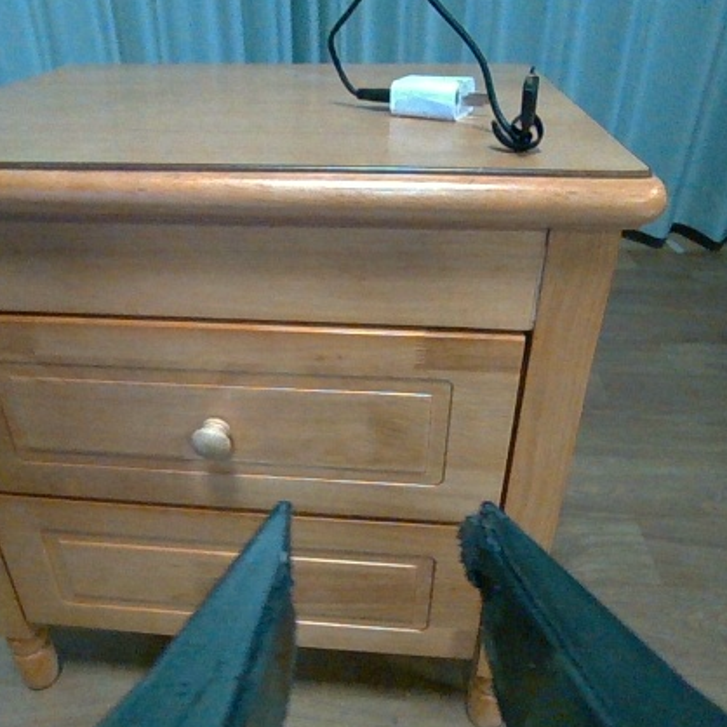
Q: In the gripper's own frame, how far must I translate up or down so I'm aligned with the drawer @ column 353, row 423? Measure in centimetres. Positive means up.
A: -17.8
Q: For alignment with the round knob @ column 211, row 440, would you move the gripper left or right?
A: left
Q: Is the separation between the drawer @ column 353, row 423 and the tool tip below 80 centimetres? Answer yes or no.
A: Yes.
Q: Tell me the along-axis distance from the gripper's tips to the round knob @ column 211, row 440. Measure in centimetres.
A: 26.8
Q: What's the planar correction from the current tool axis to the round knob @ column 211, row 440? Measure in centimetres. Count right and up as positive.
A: (-7.2, -18.4)
